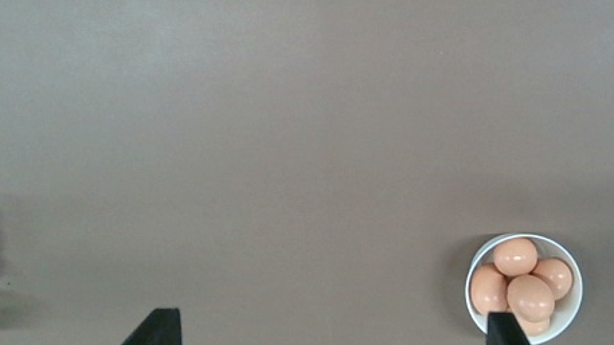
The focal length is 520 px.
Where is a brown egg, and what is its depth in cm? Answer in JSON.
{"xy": [528, 296], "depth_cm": 50.0}
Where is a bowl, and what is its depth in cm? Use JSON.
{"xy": [567, 306], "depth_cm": 52.8}
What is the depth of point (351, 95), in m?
0.55
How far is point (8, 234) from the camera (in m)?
0.58
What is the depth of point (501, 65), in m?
0.54
